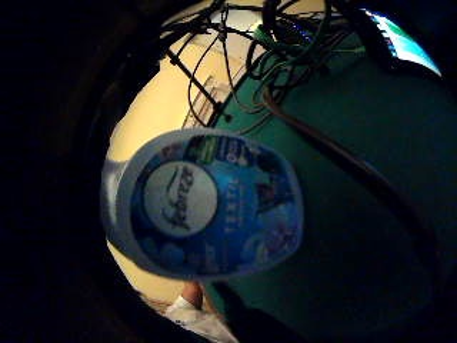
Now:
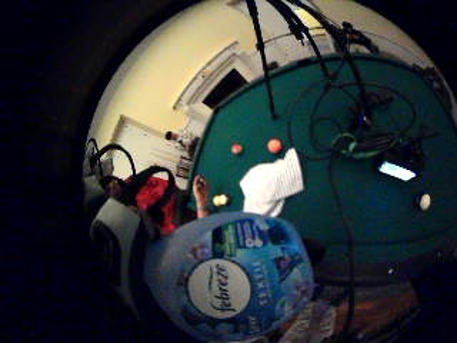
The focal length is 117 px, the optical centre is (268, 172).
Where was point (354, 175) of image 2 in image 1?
[339, 114]
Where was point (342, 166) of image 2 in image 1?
[301, 116]
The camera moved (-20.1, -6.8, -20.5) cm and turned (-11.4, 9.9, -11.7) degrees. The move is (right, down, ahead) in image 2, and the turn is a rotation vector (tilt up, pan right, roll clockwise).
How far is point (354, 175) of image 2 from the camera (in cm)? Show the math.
Same point in image 1: (339, 114)
Lens distortion: too large to triangulate
Estimated depth ≈ 29.6 cm
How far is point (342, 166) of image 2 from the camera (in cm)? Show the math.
Same point in image 1: (301, 116)
Lens distortion: too large to triangulate
Estimated depth ≈ 32.8 cm
